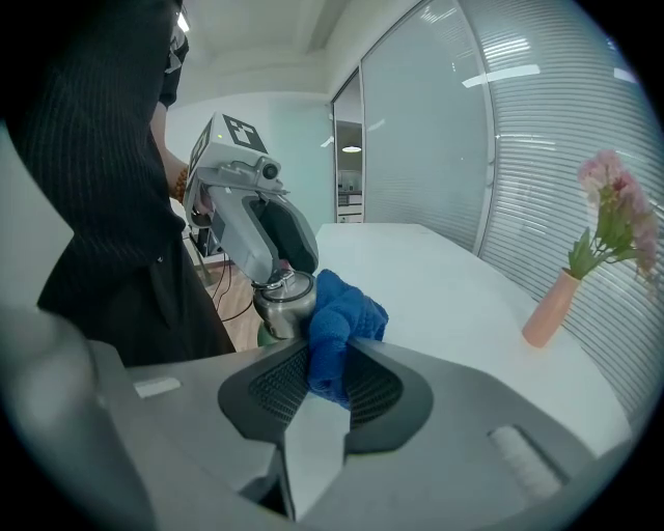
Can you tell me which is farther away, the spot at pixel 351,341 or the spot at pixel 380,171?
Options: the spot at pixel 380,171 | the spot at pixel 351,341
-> the spot at pixel 380,171
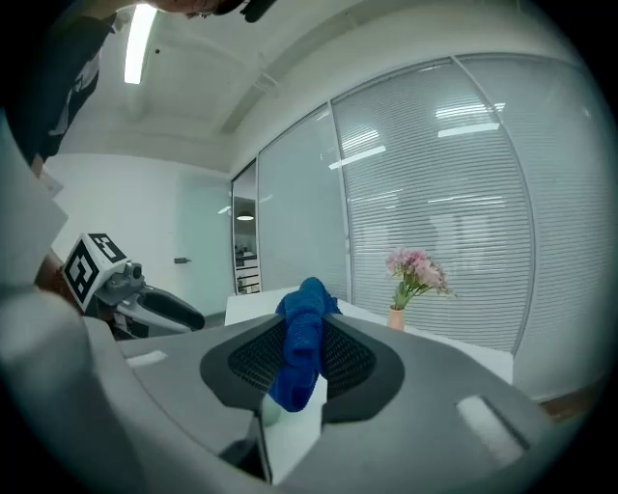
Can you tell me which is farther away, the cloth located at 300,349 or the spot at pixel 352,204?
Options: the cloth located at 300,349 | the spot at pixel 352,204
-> the spot at pixel 352,204
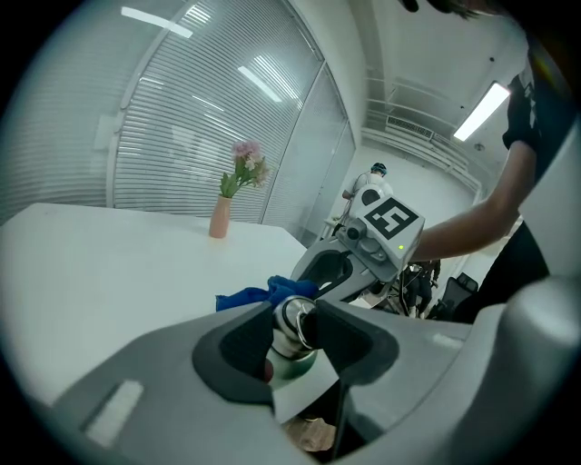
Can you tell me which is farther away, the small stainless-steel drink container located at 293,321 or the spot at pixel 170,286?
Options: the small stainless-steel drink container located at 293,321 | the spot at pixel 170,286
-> the spot at pixel 170,286
